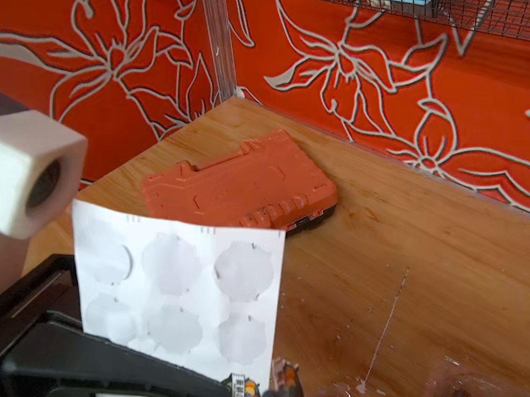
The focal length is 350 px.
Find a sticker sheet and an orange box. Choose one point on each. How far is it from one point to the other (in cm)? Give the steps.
Sticker sheet: pixel (177, 285), depth ≈ 13.5 cm
Orange box: pixel (264, 188), depth ≈ 52.9 cm
Difference across the image ≈ 6.0 cm
Depth difference = 52.9 - 13.5 = 39.4 cm
Total distance = √(difference across the image² + depth difference²) = √(6.0² + 39.4²) = 39.9 cm
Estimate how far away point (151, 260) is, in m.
0.132
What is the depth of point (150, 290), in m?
0.136
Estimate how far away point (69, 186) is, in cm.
13.3
